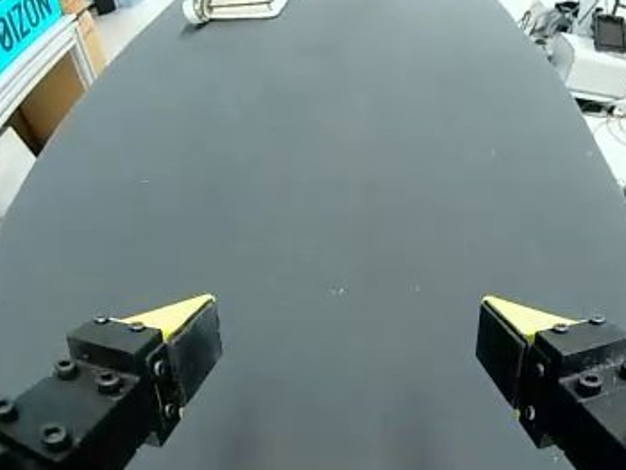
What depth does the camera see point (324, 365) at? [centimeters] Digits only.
25
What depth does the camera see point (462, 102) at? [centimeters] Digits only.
41
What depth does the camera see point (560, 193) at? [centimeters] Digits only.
32
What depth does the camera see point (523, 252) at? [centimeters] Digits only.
29
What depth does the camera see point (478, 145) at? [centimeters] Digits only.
36
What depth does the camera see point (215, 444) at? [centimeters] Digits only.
22
